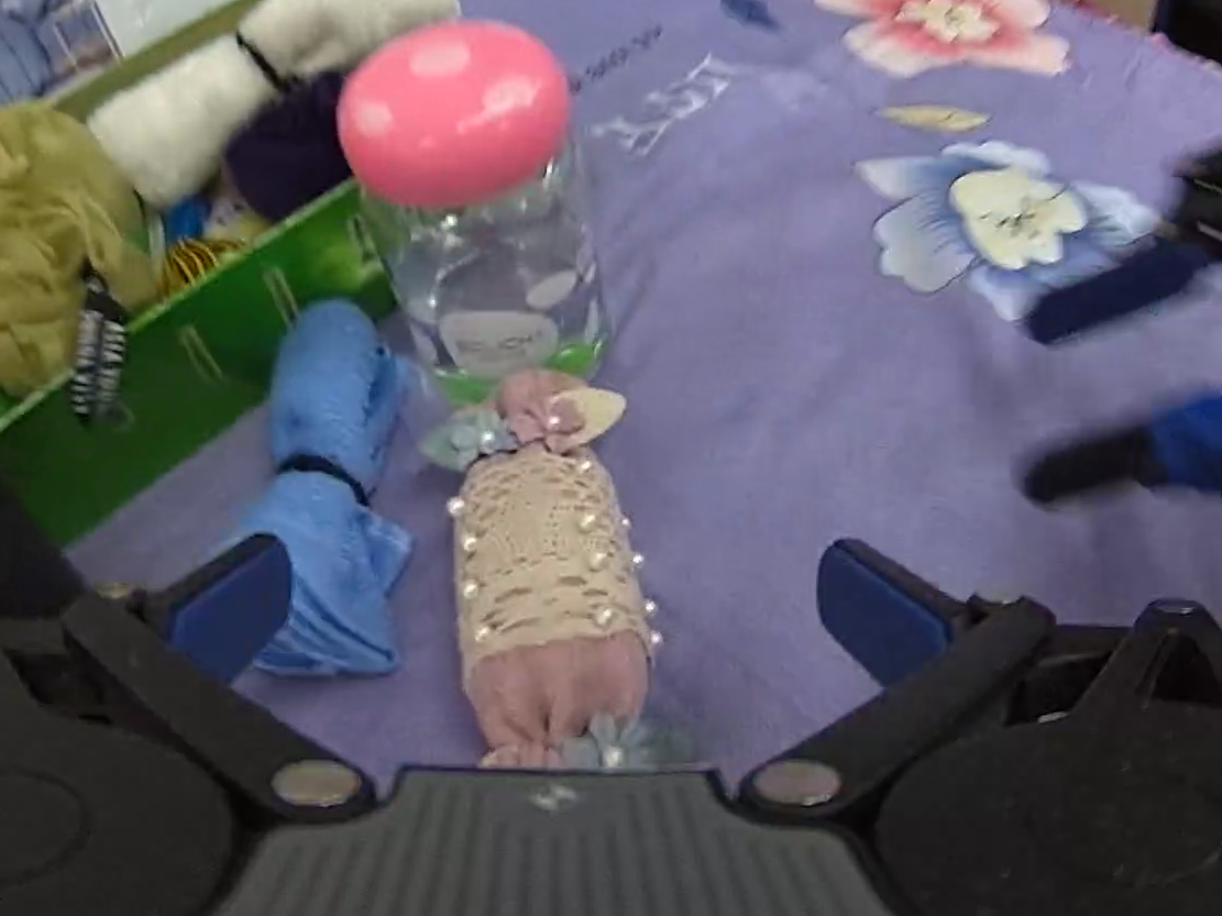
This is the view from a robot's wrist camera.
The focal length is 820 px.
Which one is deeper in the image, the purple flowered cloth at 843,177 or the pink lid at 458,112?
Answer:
the purple flowered cloth
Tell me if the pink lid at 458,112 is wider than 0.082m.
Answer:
no
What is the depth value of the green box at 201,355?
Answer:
about 26.7cm
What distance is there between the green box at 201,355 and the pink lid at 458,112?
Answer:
about 13.5cm
